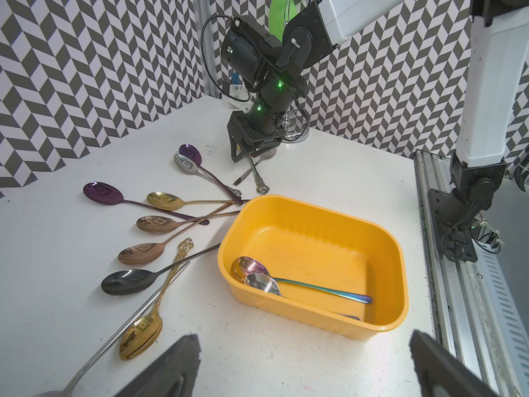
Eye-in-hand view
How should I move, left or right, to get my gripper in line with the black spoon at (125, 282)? Left for the black spoon at (125, 282).
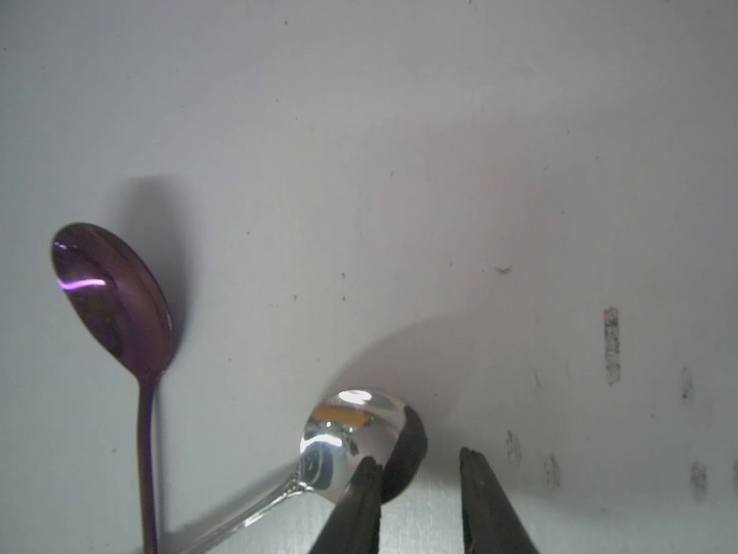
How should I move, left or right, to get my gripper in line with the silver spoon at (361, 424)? Left for the silver spoon at (361, 424).
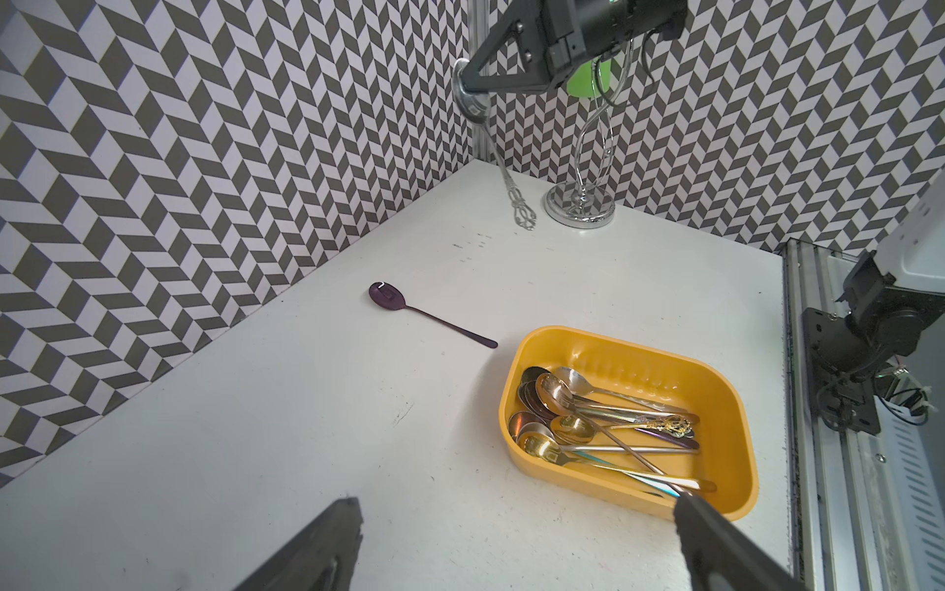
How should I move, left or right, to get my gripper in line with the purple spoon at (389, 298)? Left for the purple spoon at (389, 298).
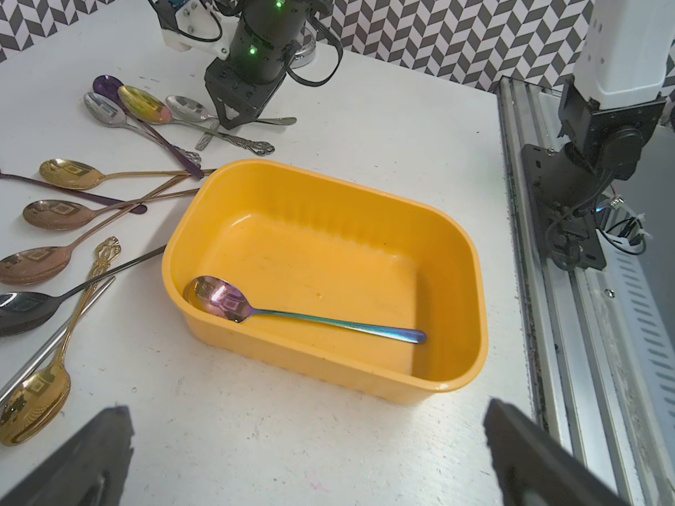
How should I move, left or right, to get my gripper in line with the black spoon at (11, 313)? Left for the black spoon at (11, 313).
